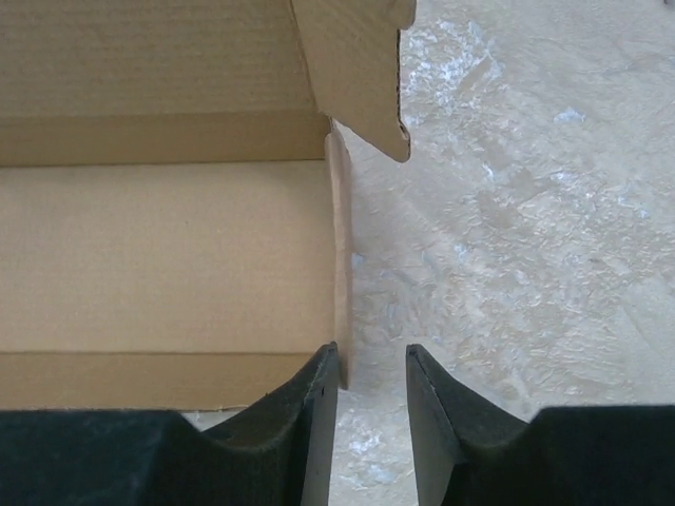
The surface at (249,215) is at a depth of 21 cm.
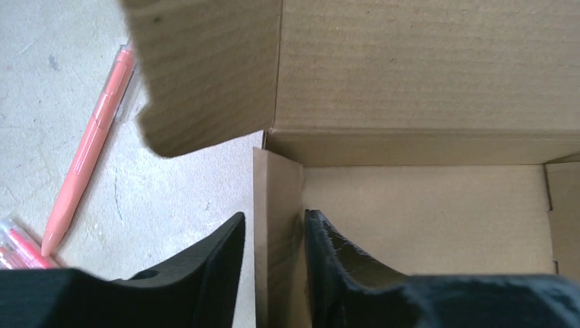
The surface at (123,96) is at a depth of 18 cm.
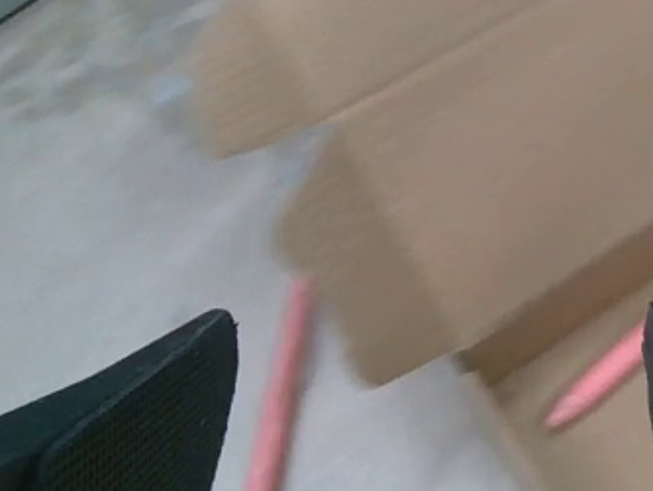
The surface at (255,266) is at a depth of 37 cm.
